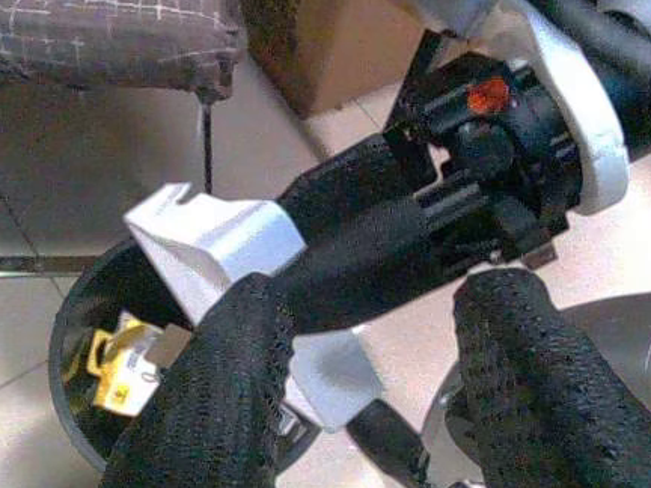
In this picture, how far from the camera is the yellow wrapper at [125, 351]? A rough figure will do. I'd estimate 59cm.
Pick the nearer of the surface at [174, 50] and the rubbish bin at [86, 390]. The surface at [174, 50] is closer.
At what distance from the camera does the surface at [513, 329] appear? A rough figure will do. Around 9cm.
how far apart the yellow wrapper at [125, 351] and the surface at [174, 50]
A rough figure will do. approx 29cm
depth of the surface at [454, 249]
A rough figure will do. Roughly 17cm from the viewpoint.
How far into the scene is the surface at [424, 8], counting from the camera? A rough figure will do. That's 14cm.
